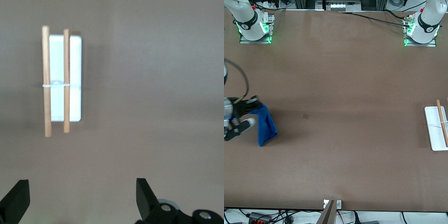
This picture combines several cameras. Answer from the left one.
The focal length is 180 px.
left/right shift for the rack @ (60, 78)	Left: 3.4 in.
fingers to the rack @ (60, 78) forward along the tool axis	13.8 in.
